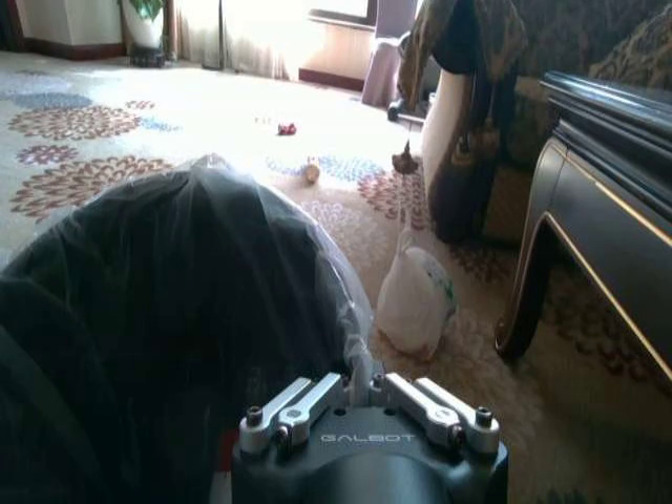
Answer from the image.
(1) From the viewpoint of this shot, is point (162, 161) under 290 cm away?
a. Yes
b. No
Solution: a.
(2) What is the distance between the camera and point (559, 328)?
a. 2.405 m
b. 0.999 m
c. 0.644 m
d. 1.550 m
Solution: b.
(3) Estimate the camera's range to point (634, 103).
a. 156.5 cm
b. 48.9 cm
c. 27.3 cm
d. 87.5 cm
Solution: b.
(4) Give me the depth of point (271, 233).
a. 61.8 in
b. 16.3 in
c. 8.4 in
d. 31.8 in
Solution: c.
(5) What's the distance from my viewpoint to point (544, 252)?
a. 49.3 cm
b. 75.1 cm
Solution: b.
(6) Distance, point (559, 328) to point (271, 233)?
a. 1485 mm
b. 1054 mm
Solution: b.
